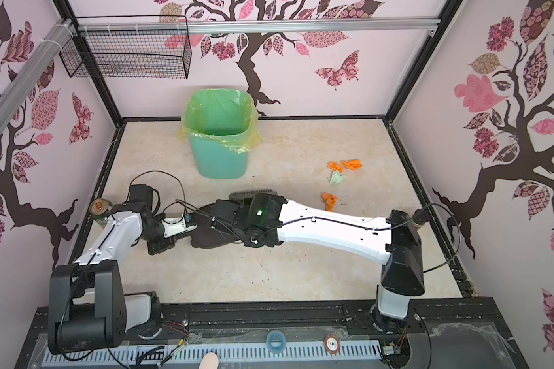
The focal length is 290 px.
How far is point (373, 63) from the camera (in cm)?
110.3
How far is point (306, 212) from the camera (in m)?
0.500
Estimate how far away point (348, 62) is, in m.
1.094
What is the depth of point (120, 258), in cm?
51.6
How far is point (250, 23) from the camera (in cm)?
94.7
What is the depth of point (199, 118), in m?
0.982
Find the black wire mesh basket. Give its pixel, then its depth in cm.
(103, 46), 95.4 cm
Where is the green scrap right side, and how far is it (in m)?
(336, 177), 1.032 m
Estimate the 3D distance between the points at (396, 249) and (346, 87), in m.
0.873
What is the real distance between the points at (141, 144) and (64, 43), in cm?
43.9
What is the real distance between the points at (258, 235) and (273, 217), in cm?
3.9
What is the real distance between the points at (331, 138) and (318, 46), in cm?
37.3
